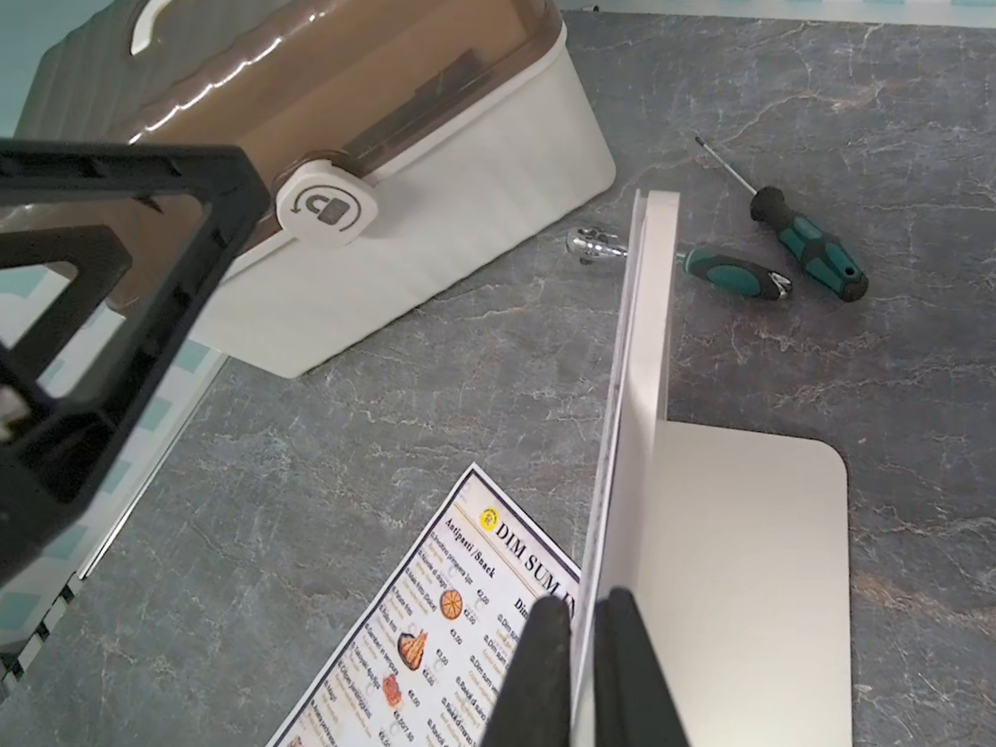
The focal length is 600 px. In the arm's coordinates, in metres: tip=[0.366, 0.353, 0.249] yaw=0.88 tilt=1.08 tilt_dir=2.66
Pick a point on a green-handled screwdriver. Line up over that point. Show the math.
Green-handled screwdriver: at (825, 260)
Spot straight below the gripper: (772, 694)
Error right in the image ≈ 0.064 m
Error up in the image ≈ 0.197 m
Image right, in the arm's axes = (cos(yaw), sin(yaw)) = (cos(0.88), sin(0.88)) = (0.637, 0.771)
Image up, in the arm's axes = (-sin(yaw), cos(yaw)) = (-0.771, 0.637)
Move = error right · image right + error up · image up = 0.064 · (0.637, 0.771) + 0.197 · (-0.771, 0.637) = (-0.111, 0.175) m
Goal = tip + move = (0.366, 0.353) + (-0.111, 0.175) = (0.255, 0.528) m
Length of the move = √((-0.111)² + 0.175²) = 0.207 m
Lined up before moving (within 0.02 m)? 0.207 ≥ 0.02, so no
